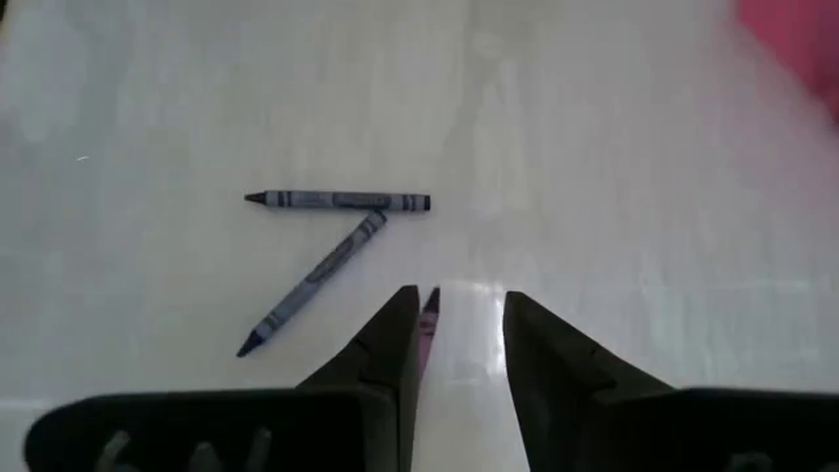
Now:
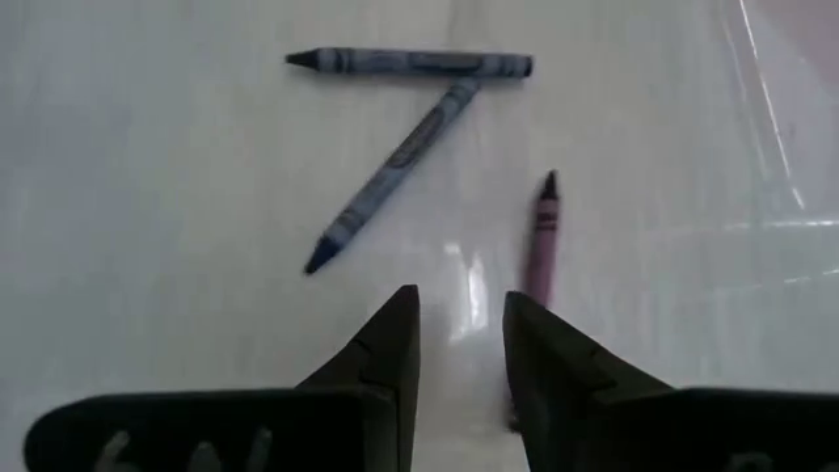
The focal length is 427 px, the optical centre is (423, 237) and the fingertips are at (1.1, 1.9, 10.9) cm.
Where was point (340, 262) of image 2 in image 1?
[264, 350]
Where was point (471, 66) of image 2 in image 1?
[380, 203]
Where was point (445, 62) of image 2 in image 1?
[360, 201]
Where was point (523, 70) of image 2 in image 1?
[423, 205]
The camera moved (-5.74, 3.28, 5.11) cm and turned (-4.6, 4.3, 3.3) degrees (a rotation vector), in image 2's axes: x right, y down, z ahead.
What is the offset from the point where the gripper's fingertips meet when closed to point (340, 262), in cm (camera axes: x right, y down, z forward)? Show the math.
In image 1: (264, 350)
Lens distortion: small
Without the rotation = (264, 350) rotated by (4.6, -4.3, -3.3) degrees = (236, 327)
Disparity in x = 236 - 340 = -104 px
Pixels from centre = 236 - 423 = -187 px
Depth = (focal length · move right - pixels from centre · move ahead) / disparity = (427 · (-5.74) - (-187) · 5.11) / (-104) = (-2450.98 - (-955.57)) / (-104) = -1495.41 / (-104) = 14.4 cm
Right of the camera = (x - centre x) · depth / focal length = (340 - 423) · 14.4 / 427 = -2.8 cm
Down from the camera = (y - centre y) · depth / focal length = (262 - 237) · 14.4 / 427 = 0.8 cm
Offset = (right, down, depth) - fingertips = (-2.8, 0.8, 14.4) - (1.1, 1.9, 10.9) = (-3.9, -1.1, 3.5) cm
Between the fingers? no
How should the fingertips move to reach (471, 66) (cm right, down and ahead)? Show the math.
In image 1: (380, 203)
Lens distortion: small
Without the rotation = (380, 203) rotated by (4.6, -4.3, -3.3) degrees = (344, 171)
Disparity in x = 344 - 471 = -127 px
Pixels from centre = 344 - 423 = -79 px
Depth = (focal length · move right - pixels from centre · move ahead) / disparity = (427 · (-5.74) - (-79) · 5.11) / (-127) = (-2450.98 - (-403.69)) / (-127) = -2047.29 / (-127) = 16.1 cm
Right of the camera = (x - centre x) · depth / focal length = (471 - 423) · 16.1 / 427 = 1.8 cm
Down from the camera = (y - centre y) · depth / focal length = (66 - 237) · 16.1 / 427 = -6.4 cm
Offset = (right, down, depth) - fingertips = (1.8, -6.4, 16.1) - (1.1, 1.9, 10.9) = (0.7, -8.3, 5.2) cm
Between the fingers? no
